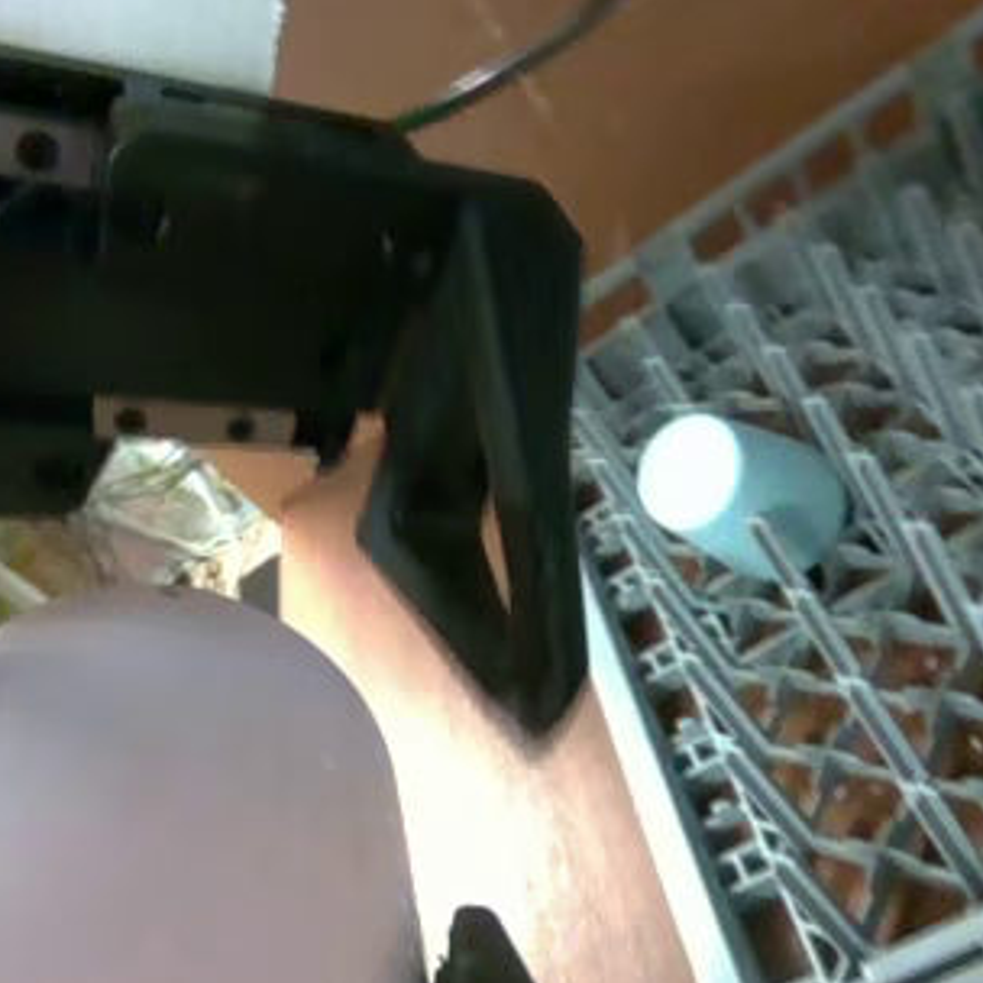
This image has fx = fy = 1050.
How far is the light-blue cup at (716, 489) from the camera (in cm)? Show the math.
Physical span ≈ 10.6 cm
Edge pixels: (642, 465), (838, 530)
Span in pixels = √((838 − 642)² + (530 − 465)²) = 206 px
Distance = focal length × physical span / span in pixels = 1050 × 10.6 / 206 = 54.0 cm
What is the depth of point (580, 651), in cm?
13.7
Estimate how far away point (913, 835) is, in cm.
43.5
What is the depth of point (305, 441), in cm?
19.3
